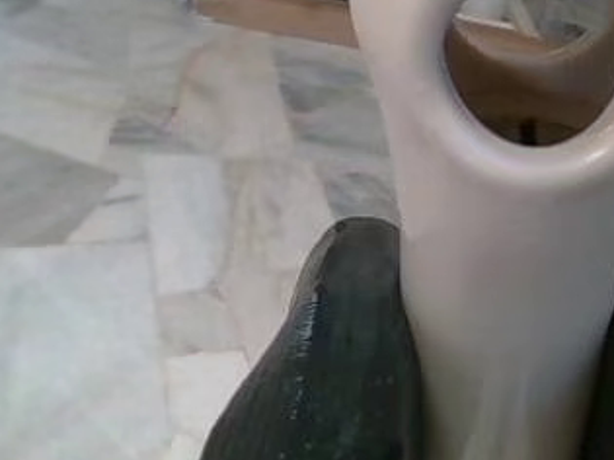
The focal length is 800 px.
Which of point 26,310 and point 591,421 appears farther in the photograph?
point 26,310

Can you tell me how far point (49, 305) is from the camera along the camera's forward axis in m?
1.11

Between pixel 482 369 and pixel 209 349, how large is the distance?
1037mm

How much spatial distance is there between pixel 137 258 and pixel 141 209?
0.11 meters

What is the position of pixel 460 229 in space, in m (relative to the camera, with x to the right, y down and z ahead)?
(0.013, 0.000, 0.065)

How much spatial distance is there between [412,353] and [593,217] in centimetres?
2.0

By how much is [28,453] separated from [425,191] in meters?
0.96

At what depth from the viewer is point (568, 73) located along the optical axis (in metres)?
0.07

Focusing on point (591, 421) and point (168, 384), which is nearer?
point (591, 421)

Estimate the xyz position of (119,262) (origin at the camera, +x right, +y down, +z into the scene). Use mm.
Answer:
(-264, 46, 1195)

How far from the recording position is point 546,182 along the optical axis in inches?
2.37

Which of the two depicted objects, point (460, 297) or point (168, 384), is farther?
point (168, 384)

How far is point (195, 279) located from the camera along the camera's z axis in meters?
1.19

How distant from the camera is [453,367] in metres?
0.07

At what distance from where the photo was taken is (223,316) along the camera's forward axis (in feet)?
3.74

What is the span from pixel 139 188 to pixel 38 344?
1.153 ft

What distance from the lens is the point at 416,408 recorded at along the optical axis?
6.6cm

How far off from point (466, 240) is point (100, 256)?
117.6cm

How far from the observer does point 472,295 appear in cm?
6.7

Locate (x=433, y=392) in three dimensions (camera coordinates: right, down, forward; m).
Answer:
(0.012, 0.015, 0.075)

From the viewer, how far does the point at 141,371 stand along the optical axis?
1.05 meters
